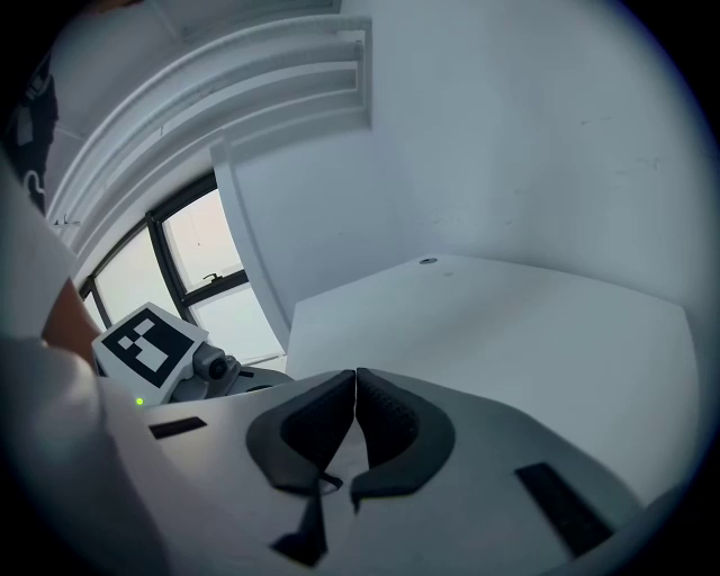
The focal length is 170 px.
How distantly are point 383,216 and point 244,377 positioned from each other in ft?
3.587

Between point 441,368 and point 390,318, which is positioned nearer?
point 441,368

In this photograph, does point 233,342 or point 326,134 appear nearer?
point 326,134

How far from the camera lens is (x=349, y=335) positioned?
12.64 inches

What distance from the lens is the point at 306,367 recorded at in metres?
0.264

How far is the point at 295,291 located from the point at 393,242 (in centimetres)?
72.7

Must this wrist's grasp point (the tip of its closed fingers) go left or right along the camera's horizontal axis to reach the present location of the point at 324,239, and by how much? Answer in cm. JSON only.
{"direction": "left", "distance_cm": 21.2}

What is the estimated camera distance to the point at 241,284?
1.190m

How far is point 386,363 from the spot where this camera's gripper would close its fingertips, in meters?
0.144

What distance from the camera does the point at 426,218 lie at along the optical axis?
2.505ft

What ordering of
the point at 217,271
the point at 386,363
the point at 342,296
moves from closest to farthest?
the point at 386,363 < the point at 342,296 < the point at 217,271

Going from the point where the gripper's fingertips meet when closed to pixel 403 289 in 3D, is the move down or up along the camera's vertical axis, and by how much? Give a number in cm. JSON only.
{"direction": "up", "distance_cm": 4.2}

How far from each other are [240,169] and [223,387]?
1229mm

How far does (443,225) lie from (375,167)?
633mm

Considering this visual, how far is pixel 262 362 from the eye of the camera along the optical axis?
1.382 m

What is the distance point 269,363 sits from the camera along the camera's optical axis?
1.359m

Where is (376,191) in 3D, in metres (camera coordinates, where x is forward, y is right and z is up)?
(0.999, 0.105, 0.598)

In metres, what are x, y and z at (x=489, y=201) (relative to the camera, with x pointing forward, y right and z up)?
(0.414, 0.397, 0.256)

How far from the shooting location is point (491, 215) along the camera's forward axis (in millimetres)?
429

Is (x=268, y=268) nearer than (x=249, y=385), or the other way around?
(x=249, y=385)

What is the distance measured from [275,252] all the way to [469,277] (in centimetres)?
101.9

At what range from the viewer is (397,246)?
1.119 metres

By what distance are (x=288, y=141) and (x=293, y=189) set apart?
32.7 centimetres

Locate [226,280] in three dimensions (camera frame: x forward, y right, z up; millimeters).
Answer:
(1143, -1051, 39)

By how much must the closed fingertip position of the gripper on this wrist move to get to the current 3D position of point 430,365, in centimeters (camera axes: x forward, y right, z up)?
(9.8, 10.1, -5.3)

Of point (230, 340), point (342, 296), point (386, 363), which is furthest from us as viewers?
point (230, 340)

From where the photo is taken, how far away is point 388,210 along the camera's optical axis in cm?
104.5
